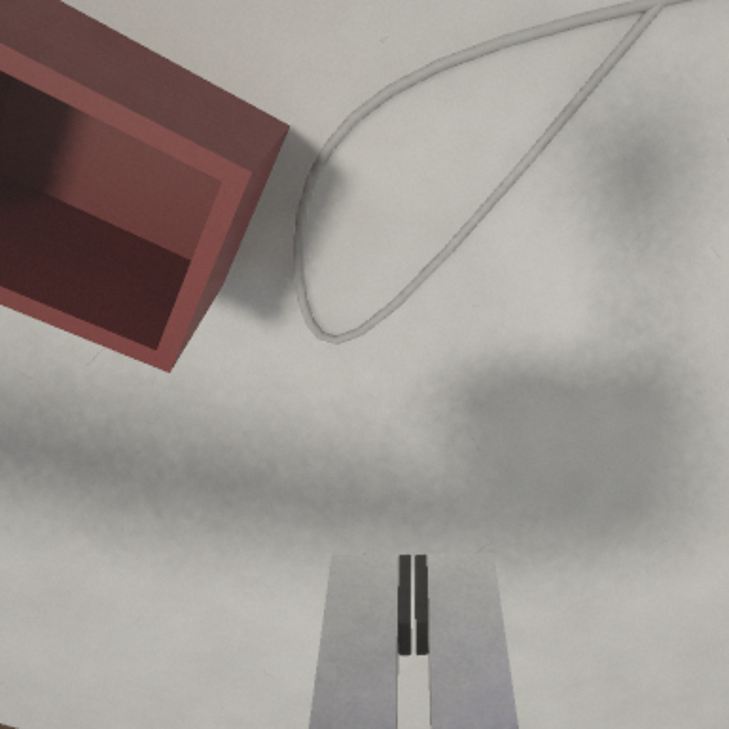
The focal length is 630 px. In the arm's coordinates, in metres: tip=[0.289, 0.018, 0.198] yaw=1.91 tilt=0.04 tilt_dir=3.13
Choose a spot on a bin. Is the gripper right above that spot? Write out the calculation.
Bin: pixel (65, 175)
Spot straight below the gripper: (405, 273)
Gap right in the picture ≈ -0.123 m
Gap up in the picture ≈ 0.040 m
Picture right, in the arm's axes = (cos(yaw), sin(yaw)) = (cos(1.91), sin(1.91)) = (-0.333, 0.943)
Picture up, in the arm's axes = (-sin(yaw), cos(yaw)) = (-0.943, -0.333)
Move = gap right × picture right + gap up × picture up = -0.123 × (-0.333, 0.943) + 0.040 × (-0.943, -0.333) = (0.003, -0.129) m
Target = tip + move = (0.289, 0.018) + (0.003, -0.129) = (0.292, -0.111) m
Length of the move = √(0.003² + (-0.129)²) = 0.129 m
Lined up (within 0.02 m)? 0.129 ≥ 0.02, so no
